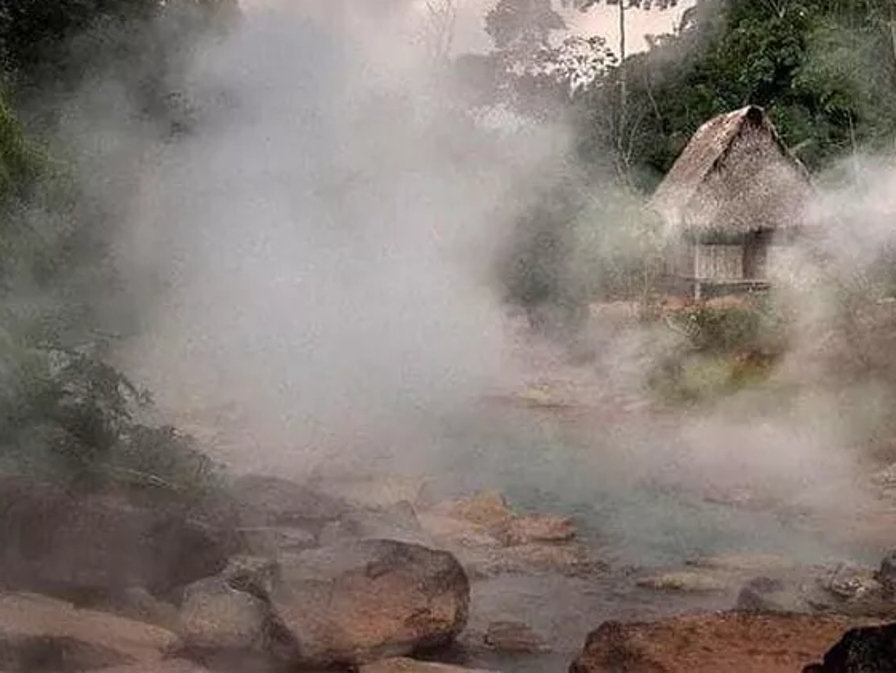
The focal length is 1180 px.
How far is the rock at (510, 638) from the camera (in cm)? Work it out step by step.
Opposite edges: (481, 640), (545, 641)
Actual size ≈ 35.7 cm
Size in the image = sqrt((545 - 481)^2 + (641 - 640)^2) = 64 px
Distance = focal length * actual size / size in the image = 1180 * 35.7 / 64 = 658.2 cm
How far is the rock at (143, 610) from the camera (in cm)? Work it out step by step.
Opposite edges: (119, 595), (175, 616)
Actual size ≈ 30.8 cm
Size in the image = sqrt((175 - 119)^2 + (616 - 595)^2) = 60 px
Distance = focal length * actual size / size in the image = 1180 * 30.8 / 60 = 605.7 cm
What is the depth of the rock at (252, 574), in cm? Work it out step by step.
Opposite edges: (220, 574), (272, 574)
Actual size ≈ 28.4 cm
Size in the image = 272 - 220 = 52 px
Distance = focal length * actual size / size in the image = 1180 * 28.4 / 52 = 644.5 cm
